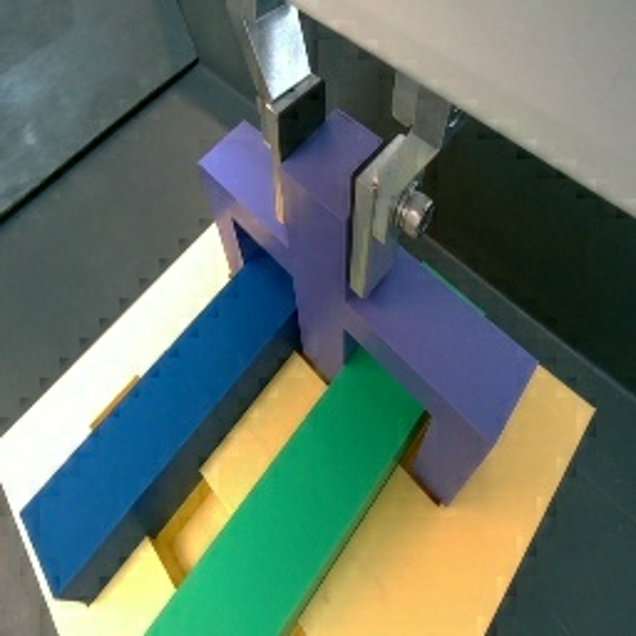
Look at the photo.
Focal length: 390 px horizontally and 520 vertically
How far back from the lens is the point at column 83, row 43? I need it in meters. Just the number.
0.403
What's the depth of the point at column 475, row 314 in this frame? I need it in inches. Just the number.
5.7
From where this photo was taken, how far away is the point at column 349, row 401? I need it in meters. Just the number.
0.178
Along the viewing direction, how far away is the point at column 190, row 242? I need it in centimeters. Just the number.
34.0
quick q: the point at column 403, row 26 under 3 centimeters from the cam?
Nope.
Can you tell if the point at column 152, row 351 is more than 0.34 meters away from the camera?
Nope.
